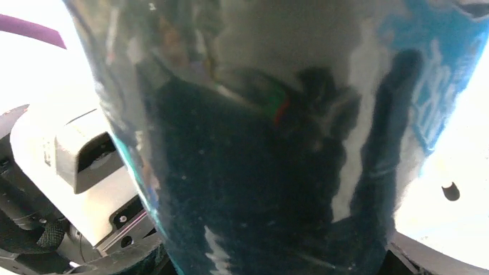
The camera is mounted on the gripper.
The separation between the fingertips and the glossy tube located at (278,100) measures 107 mm.
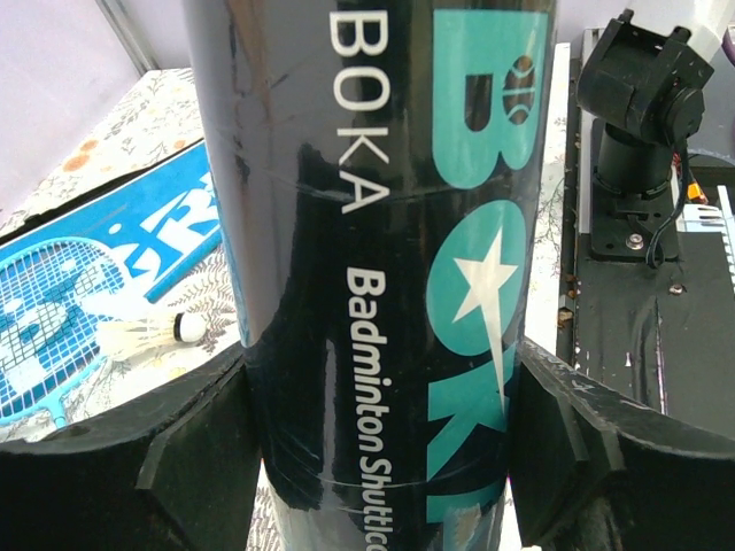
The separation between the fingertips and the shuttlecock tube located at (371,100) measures 94 mm.
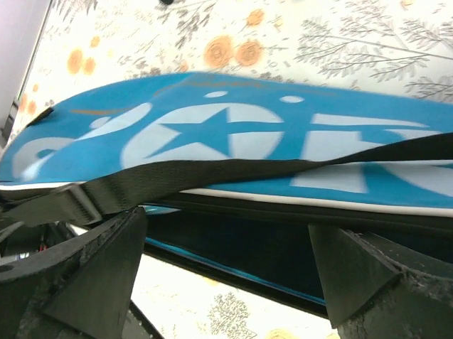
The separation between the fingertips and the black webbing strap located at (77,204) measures 84 mm.
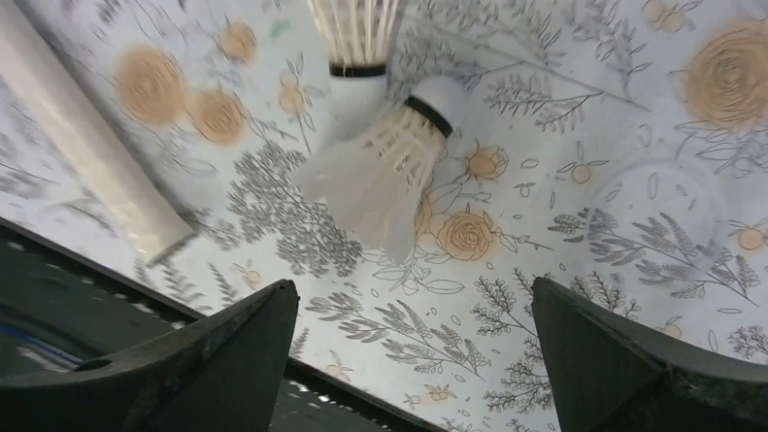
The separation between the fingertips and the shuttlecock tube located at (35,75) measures 221 mm.
